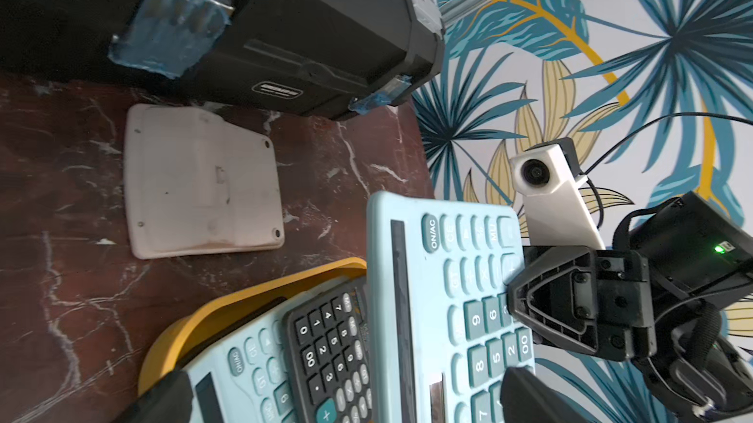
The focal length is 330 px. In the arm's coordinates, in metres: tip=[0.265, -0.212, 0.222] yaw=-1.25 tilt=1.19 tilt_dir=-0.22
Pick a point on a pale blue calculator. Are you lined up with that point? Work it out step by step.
Pale blue calculator: at (444, 254)
Spot straight below the gripper: (91, 373)
Gap right in the image: about 0.072 m
Gap up in the image: about 0.051 m
Image right, in the arm's axes = (cos(yaw), sin(yaw)) = (cos(-1.25), sin(-1.25)) = (0.315, -0.949)
Image up, in the arm's axes = (-sin(yaw), cos(yaw)) = (0.949, 0.315)
Move = gap right * image right + gap up * image up = 0.072 * (0.315, -0.949) + 0.051 * (0.949, 0.315) = (0.071, -0.052) m
Goal = tip + move = (0.265, -0.212) + (0.071, -0.052) = (0.336, -0.264) m
Length of the move = sqrt(0.071^2 + (-0.052)^2) = 0.088 m
Lined up (within 0.02 m)? 0.088 >= 0.02, so no
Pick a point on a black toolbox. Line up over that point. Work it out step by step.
Black toolbox: at (319, 35)
Spot straight below the gripper: (91, 373)
Gap right in the image: about 0.044 m
Gap up in the image: about 0.224 m
Image right, in the arm's axes = (cos(yaw), sin(yaw)) = (cos(-1.25), sin(-1.25)) = (0.315, -0.949)
Image up, in the arm's axes = (-sin(yaw), cos(yaw)) = (0.949, 0.315)
Move = gap right * image right + gap up * image up = 0.044 * (0.315, -0.949) + 0.224 * (0.949, 0.315) = (0.226, 0.029) m
Goal = tip + move = (0.265, -0.212) + (0.226, 0.029) = (0.491, -0.183) m
Length of the move = sqrt(0.226^2 + 0.029^2) = 0.228 m
Lined up already (within 0.02 m)? 0.228 >= 0.02, so no
